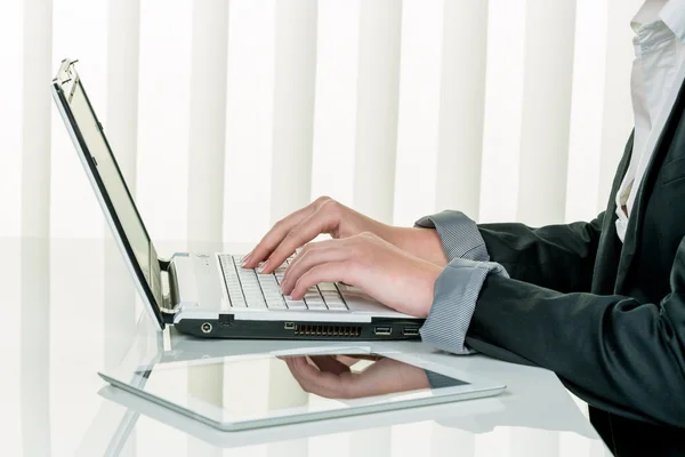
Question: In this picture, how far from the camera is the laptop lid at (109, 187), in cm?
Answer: 133.3 cm

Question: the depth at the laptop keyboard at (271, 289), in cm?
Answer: 140.7 cm

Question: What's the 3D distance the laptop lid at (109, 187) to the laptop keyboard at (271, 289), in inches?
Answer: 6.9 in

